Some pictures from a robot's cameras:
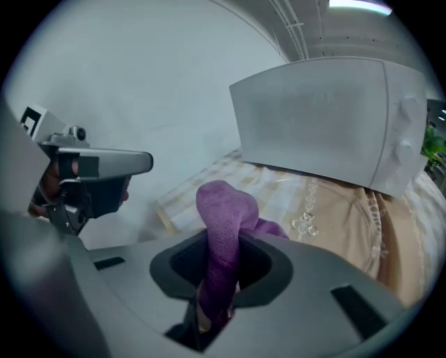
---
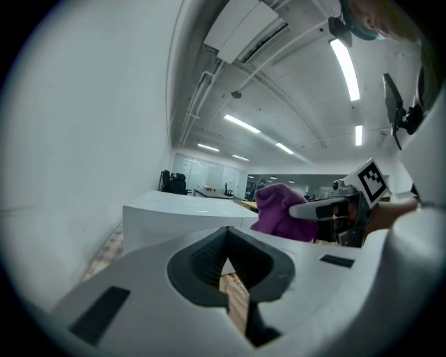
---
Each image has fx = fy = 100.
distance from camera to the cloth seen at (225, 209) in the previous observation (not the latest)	10 cm
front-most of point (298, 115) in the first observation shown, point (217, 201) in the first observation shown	point (217, 201) in the first observation shown
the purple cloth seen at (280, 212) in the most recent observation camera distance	18 cm
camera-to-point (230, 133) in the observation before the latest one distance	66 cm
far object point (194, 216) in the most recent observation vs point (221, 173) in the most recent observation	point (221, 173) in the most recent observation
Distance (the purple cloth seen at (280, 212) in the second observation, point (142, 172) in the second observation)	153 cm
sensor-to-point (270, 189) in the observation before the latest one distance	22 cm
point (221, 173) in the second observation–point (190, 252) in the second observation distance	574 cm
